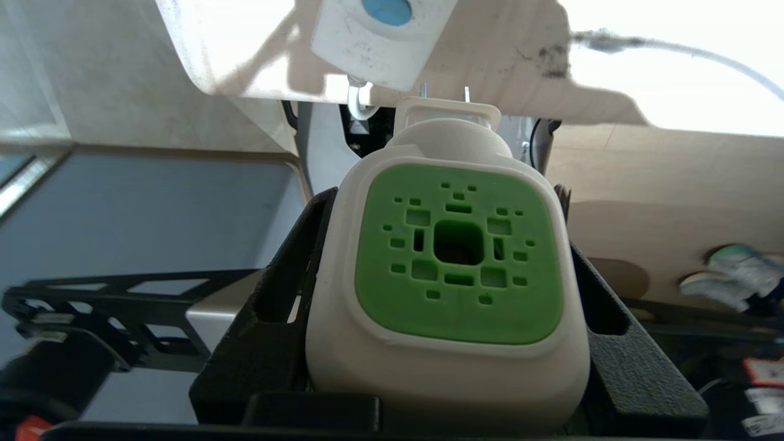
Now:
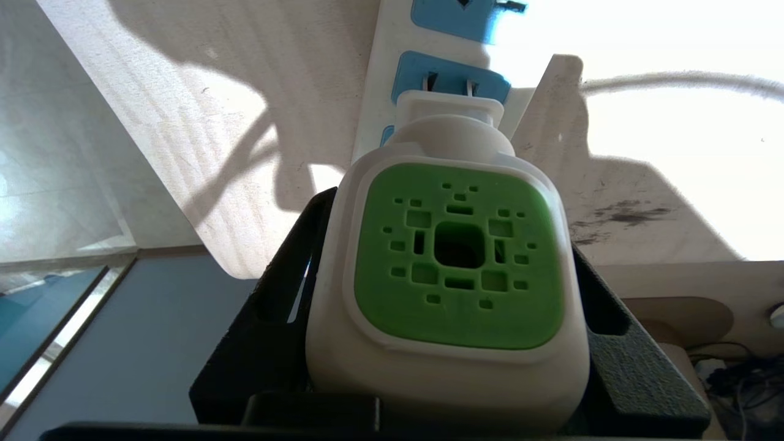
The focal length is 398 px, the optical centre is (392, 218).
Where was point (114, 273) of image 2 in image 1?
[42, 165]
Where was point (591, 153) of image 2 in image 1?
out of view
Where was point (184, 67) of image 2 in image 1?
out of view
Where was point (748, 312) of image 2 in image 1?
[662, 279]
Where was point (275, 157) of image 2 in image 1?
out of view
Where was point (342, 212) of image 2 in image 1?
on the gripper
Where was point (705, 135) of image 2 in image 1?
out of view
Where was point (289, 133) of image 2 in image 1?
out of view
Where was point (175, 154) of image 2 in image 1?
out of view
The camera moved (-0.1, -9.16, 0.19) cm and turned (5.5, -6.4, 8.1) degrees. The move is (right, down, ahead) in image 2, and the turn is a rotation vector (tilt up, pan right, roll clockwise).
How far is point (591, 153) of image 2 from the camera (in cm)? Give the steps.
Match in image 1: out of view, so can't triangulate
Estimated depth: about 18.9 cm
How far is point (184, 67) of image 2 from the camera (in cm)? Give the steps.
Match in image 1: out of view, so can't triangulate
Estimated depth: about 18.2 cm
